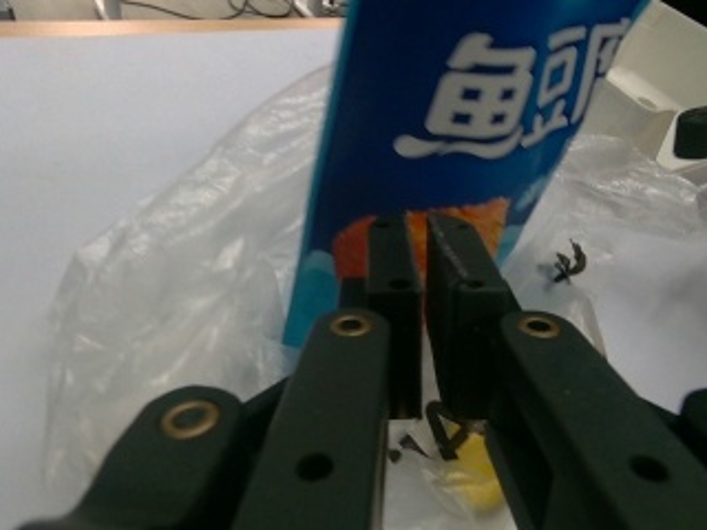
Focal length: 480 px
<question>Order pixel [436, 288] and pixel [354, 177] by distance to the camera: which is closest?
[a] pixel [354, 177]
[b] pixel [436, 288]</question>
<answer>b</answer>
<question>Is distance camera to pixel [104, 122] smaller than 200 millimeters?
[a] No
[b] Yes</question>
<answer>a</answer>
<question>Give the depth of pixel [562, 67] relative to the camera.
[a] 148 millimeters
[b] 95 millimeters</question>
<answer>a</answer>
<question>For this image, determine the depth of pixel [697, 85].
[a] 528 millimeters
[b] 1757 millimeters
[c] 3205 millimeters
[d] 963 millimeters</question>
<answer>a</answer>
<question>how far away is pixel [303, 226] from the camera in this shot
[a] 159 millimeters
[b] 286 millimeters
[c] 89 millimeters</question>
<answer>a</answer>
